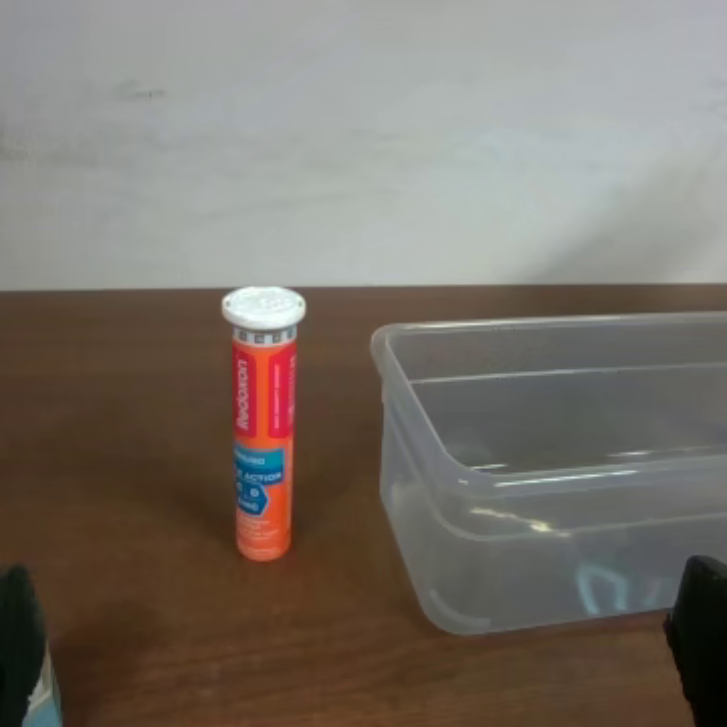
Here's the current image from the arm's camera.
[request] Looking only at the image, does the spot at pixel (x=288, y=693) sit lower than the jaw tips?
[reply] yes
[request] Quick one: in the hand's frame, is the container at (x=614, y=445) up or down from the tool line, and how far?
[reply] 156 millimeters down
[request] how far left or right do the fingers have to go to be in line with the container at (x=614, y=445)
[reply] 160 millimeters to the right
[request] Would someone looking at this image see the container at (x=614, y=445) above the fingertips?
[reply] yes
